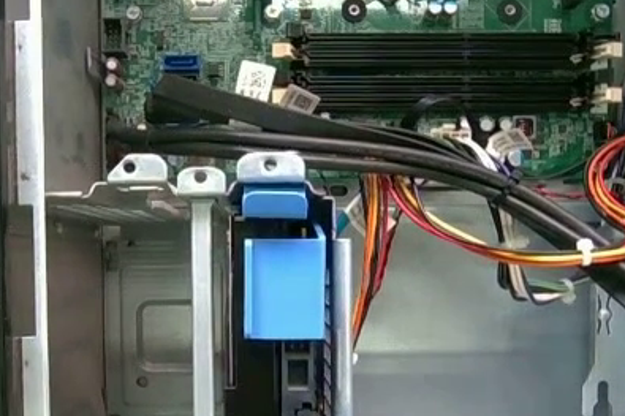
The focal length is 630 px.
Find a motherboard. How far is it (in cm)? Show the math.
Location: (380, 8)
Edges: (103, 34), (609, 34)
Apparent span = 609 − 103 = 506 px
Real span ≈ 24.1 cm
Distance from the camera = focal length × real span / apparent span = 630 × 24.1 / 506 = 30.0 cm
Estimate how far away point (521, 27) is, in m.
0.30
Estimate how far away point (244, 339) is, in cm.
16.6
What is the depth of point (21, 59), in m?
0.15
